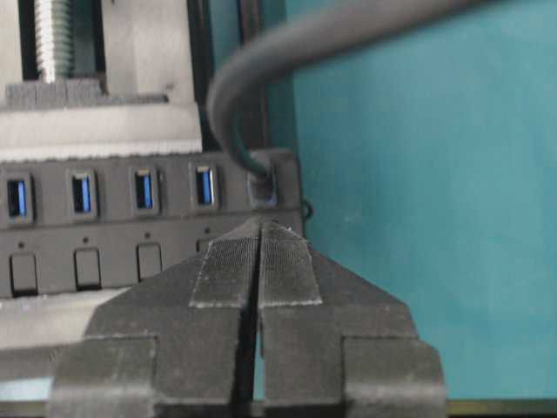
Guess how far the spot at pixel 443,71 is from the lens. Measure in metres. Number only. 0.272
Find the depth of the spot at pixel 30,144. Measure in metres. Number only. 0.192
How far does the spot at pixel 518,243 lie from the point of view of this shot, in metres? Number only. 0.274
What's the z-distance of the spot at pixel 420,83 from the camera, in metres? Number only. 0.271
So how far away from us is the spot at pixel 269,23 in this picture, in metres? Number only. 0.263
Depth to the spot at pixel 376,221, please. Measure in metres. Number only. 0.264
